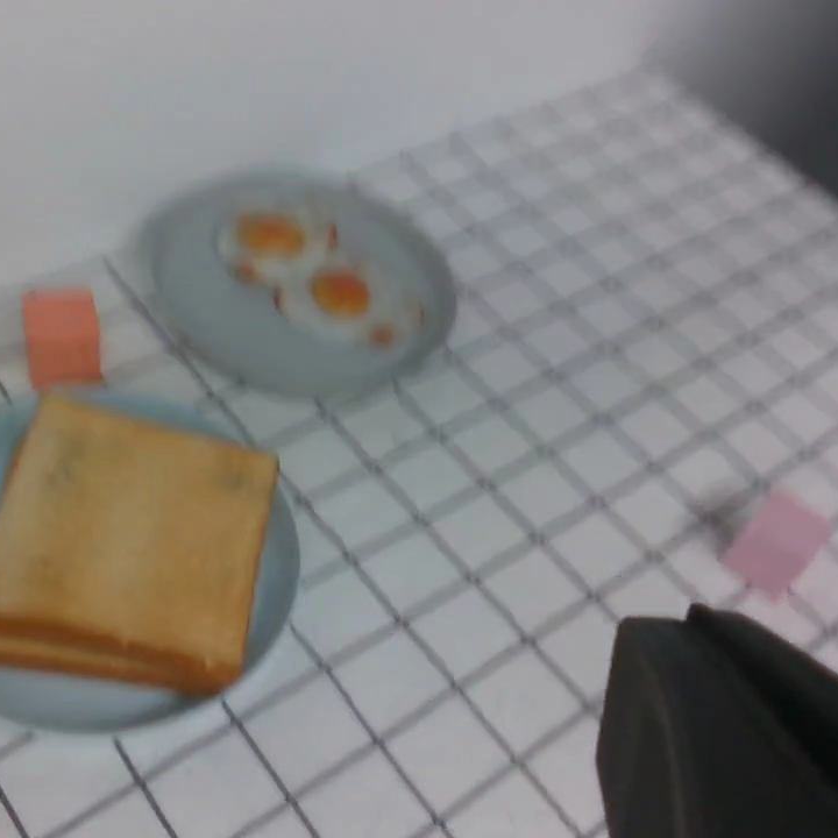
Give me the range from the camera to the pink cube. Don't use digits. five hundred thirty-eight millimetres
Determine the length of the pink cube. Don't use digits. forty-nine millimetres
